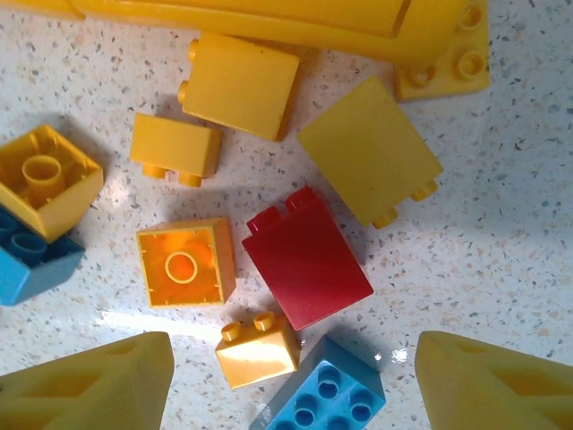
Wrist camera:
I'm wondering how far the spot at x=445, y=75 is from the small red brick seen at x=307, y=258. (in centimetres) Roughly is fine. Leave out the unit.
8
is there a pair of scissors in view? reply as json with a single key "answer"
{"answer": "no"}
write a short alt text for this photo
colorful toy building bricks scattered on a pale speckled surface, with gripper fingers at the bottom corners.
Which one is closer up, the spot at x=445, y=75 or the spot at x=10, y=131?
spot at x=445, y=75
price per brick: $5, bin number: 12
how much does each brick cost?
$5 per brick
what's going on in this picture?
a gripper is positioned over a bunch of toy building bricks spread across a light speckled surface.
